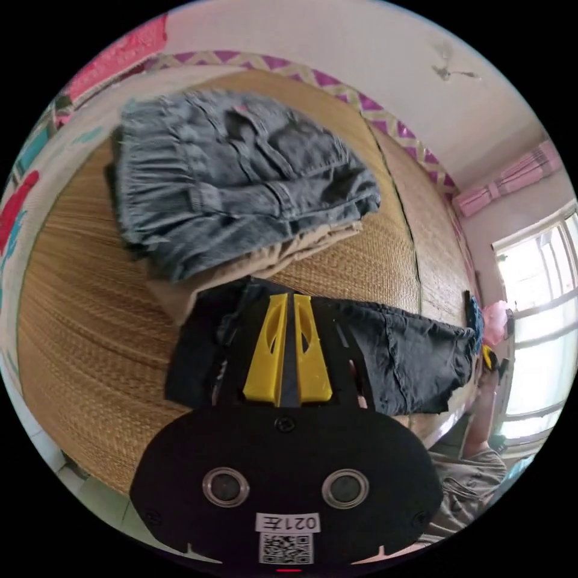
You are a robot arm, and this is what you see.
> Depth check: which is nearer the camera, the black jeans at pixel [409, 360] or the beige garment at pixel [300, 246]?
beige garment
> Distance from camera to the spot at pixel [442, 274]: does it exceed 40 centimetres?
yes
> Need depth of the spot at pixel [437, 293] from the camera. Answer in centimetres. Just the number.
60.3
